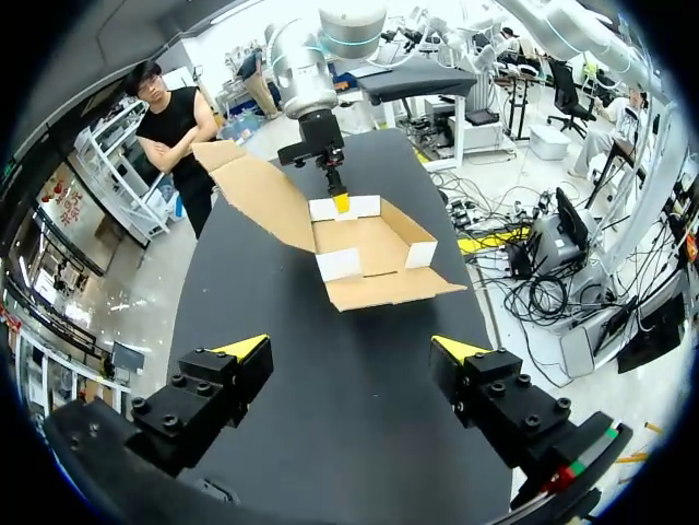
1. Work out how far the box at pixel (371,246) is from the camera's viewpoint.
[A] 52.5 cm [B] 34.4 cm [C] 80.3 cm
[B] 34.4 cm
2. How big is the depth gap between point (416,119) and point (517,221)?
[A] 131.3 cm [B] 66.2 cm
[B] 66.2 cm
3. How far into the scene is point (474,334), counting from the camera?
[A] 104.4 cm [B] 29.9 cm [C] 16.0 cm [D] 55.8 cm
[B] 29.9 cm
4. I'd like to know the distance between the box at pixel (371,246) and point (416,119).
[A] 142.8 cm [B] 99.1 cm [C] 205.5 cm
[C] 205.5 cm
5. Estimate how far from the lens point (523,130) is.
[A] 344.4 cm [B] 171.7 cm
[B] 171.7 cm
